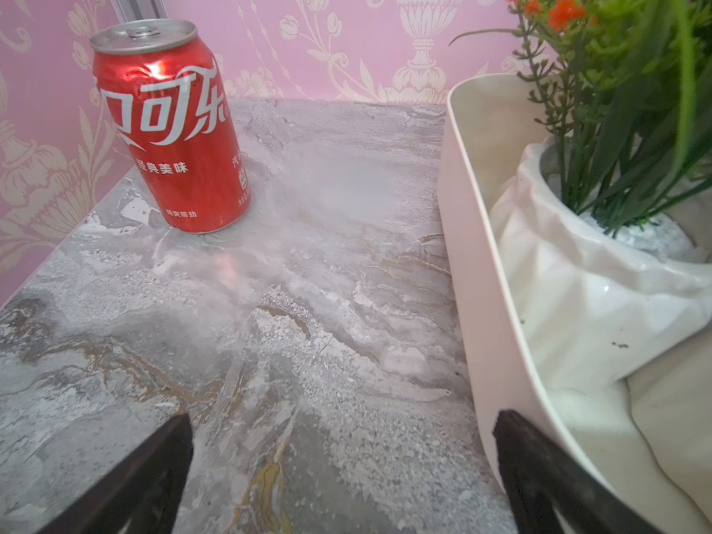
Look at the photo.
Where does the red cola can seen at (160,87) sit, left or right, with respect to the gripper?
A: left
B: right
A

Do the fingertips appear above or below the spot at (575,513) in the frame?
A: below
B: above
B

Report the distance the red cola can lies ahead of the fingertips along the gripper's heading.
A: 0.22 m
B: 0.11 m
B

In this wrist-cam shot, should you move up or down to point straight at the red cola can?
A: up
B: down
A

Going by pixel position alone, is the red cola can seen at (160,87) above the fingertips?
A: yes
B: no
A

